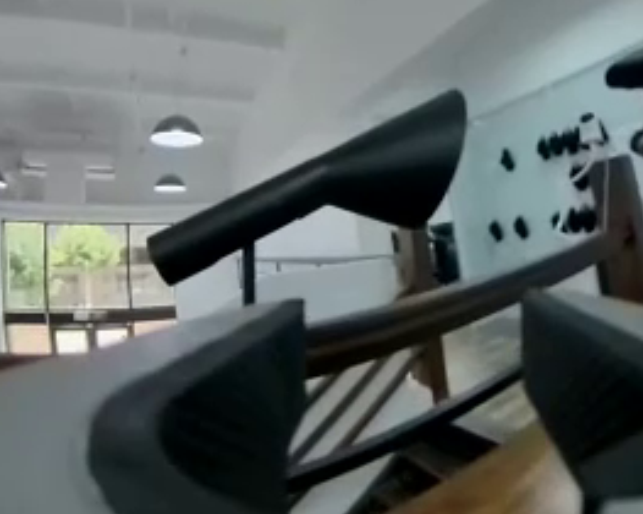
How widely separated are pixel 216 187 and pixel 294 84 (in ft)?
11.10

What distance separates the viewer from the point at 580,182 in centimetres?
304.0

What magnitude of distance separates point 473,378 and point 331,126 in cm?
252.5

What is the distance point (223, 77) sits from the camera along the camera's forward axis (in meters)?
4.86

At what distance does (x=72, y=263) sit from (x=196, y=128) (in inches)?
166.91

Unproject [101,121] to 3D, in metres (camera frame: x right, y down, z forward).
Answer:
(-3.655, -1.915, 5.517)

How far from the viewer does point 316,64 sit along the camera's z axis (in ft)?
11.07

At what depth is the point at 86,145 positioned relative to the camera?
568.5 cm

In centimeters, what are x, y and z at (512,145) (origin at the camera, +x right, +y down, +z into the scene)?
(215.8, -116.9, 369.0)

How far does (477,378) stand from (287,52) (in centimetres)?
411.5

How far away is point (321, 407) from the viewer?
2.26 m

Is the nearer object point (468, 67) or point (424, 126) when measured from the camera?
point (424, 126)

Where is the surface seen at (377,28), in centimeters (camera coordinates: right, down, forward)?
(36.4, -163.7, 229.7)

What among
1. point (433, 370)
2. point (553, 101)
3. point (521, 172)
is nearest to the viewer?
point (433, 370)

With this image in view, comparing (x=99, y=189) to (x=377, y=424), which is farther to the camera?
(x=99, y=189)

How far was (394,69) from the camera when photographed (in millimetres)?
2211

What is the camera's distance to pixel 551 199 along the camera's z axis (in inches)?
133.91

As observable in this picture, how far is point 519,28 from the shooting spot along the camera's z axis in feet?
10.15

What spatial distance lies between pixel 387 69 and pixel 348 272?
1384mm

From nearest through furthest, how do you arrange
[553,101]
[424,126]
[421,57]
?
1. [424,126]
2. [421,57]
3. [553,101]

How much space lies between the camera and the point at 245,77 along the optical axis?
489.5 centimetres

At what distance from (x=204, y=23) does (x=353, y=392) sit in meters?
4.07

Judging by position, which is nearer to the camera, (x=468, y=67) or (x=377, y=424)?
(x=377, y=424)
